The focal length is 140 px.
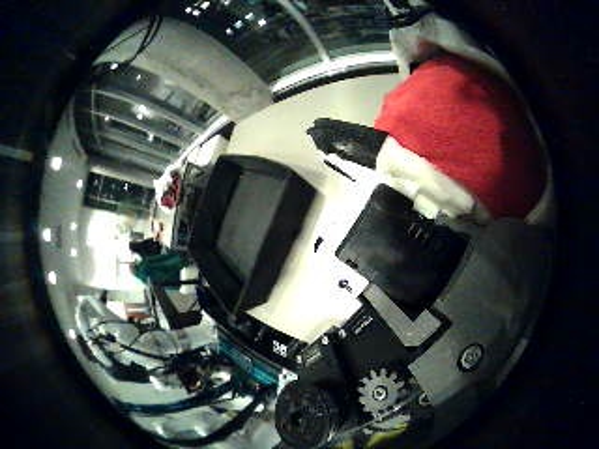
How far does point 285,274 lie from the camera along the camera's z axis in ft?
1.322

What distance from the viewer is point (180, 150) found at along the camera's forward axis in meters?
3.195

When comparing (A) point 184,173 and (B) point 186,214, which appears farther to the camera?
(B) point 186,214

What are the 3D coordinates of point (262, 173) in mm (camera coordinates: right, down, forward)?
(-124, -175, 484)

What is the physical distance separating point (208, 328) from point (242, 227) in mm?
482

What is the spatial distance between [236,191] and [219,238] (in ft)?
0.733

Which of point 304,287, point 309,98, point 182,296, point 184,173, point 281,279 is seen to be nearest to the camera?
point 304,287

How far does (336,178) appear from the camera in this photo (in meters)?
0.371

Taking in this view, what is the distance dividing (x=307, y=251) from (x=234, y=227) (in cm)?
32.7

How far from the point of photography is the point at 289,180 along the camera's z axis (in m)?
0.277

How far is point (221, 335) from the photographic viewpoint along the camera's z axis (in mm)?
431

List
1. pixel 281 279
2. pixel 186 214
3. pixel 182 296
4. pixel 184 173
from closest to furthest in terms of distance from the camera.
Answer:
pixel 281 279
pixel 184 173
pixel 182 296
pixel 186 214

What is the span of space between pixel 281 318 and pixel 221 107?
1.861 m

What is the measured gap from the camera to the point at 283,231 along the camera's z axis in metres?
0.332

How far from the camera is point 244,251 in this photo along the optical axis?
19.34 inches

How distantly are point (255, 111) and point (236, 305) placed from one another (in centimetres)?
175.2

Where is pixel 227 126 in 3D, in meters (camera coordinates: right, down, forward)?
(-1.224, -1.672, 2.003)

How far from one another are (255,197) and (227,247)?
0.245 m

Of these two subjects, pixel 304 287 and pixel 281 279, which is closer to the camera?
pixel 304 287

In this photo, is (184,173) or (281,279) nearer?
(281,279)

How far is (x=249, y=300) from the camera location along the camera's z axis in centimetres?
32.8

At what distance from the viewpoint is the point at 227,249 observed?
0.543 metres

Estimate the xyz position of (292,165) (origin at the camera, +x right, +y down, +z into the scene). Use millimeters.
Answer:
(-15, -187, 451)
